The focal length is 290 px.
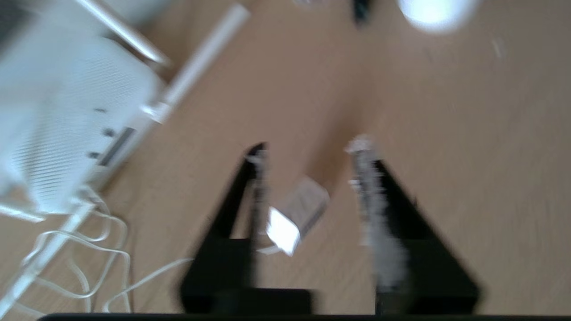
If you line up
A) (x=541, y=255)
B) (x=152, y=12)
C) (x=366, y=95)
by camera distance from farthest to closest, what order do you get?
(x=152, y=12), (x=366, y=95), (x=541, y=255)

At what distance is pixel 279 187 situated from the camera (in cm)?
30.9

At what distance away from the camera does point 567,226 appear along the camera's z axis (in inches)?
9.17

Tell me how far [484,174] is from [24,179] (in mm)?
514

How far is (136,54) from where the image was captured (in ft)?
1.21

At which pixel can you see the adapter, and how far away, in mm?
[296,214], 224 mm

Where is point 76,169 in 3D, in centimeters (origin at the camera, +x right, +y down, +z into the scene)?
(-25.3, 0.7, 34.9)

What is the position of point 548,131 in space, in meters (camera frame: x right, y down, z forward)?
(0.230, -0.029, 0.251)

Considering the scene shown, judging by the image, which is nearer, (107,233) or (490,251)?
(490,251)

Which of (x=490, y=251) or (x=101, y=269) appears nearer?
(x=490, y=251)

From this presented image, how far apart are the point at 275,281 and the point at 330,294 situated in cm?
5.5

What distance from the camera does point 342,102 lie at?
30.9 cm

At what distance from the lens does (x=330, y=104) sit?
0.31m

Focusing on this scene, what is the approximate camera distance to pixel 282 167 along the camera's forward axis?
0.31 metres

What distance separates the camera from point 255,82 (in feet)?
1.13

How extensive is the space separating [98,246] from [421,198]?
14.60 inches

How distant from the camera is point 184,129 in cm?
35.6

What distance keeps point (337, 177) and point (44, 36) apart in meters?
0.37
